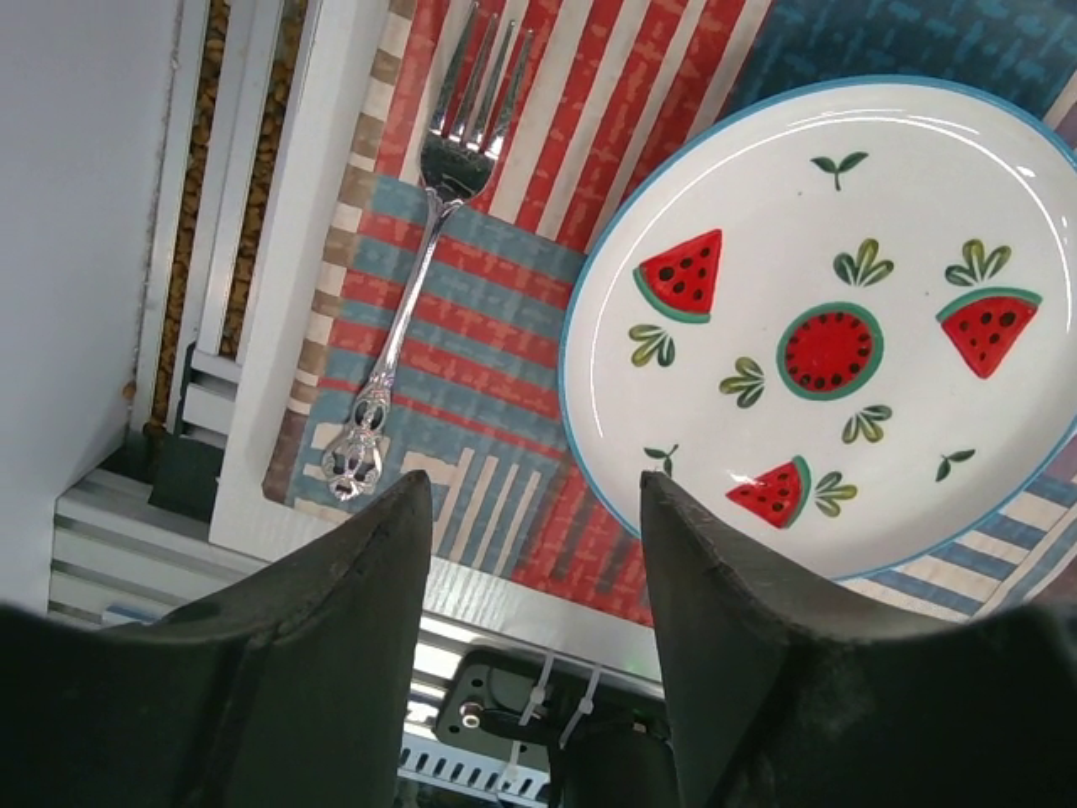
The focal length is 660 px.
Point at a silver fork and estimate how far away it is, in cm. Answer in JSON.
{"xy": [461, 147], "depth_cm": 23.2}
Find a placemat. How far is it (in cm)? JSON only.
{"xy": [630, 76], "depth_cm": 22.5}
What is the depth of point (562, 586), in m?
0.318
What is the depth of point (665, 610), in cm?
12.0
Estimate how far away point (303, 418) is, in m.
0.275
